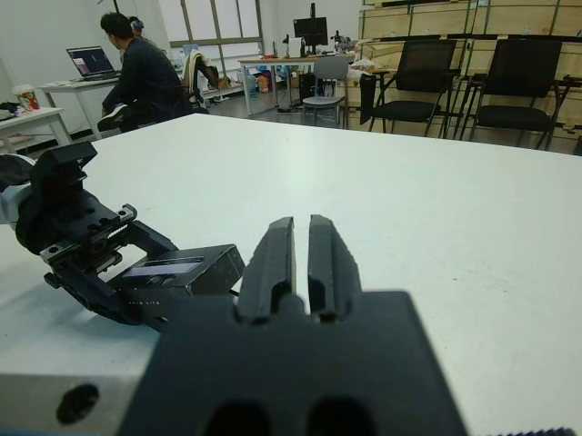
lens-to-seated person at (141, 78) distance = 2.0m
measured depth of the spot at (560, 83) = 2.0m
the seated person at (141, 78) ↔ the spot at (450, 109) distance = 2.6m
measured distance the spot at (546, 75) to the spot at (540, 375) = 2.8m
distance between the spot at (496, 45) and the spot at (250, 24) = 4.2m
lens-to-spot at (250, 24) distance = 4.7m
